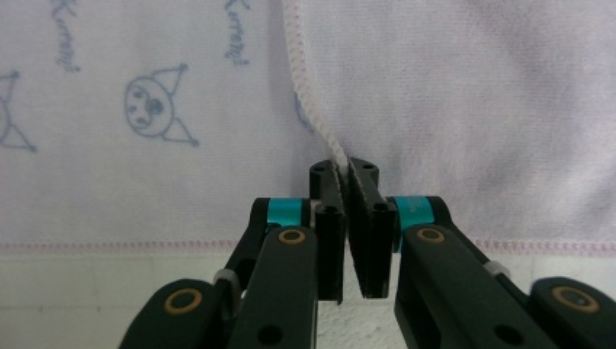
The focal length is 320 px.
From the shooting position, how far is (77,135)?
0.383 ft

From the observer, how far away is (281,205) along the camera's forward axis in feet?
0.284

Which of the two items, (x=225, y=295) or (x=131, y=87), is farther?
(x=131, y=87)

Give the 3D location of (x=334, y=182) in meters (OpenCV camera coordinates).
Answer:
(0.008, 0.002, 0.088)

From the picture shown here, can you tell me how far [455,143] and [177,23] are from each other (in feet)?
0.348

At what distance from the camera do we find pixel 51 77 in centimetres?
11.4

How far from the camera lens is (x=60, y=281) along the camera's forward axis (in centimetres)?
12.3

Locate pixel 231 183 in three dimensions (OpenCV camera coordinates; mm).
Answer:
(-28, 4, 118)

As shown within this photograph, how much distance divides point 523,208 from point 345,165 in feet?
0.235

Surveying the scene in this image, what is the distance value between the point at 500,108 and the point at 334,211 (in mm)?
75

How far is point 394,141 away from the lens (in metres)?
0.113

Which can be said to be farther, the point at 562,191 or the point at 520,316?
the point at 562,191

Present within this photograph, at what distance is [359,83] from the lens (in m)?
0.111

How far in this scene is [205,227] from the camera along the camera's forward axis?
120 mm

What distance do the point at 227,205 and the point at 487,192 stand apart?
0.095m

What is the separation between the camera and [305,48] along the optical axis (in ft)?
0.362
